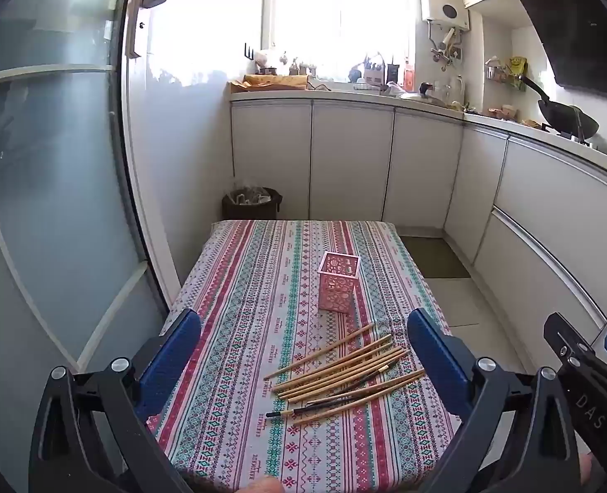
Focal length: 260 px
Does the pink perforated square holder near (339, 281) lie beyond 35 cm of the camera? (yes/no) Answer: Yes
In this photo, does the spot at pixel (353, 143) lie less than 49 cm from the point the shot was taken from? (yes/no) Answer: No
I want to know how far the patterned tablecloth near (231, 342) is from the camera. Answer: Roughly 43.9 cm
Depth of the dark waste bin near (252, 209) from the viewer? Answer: Roughly 106.7 cm
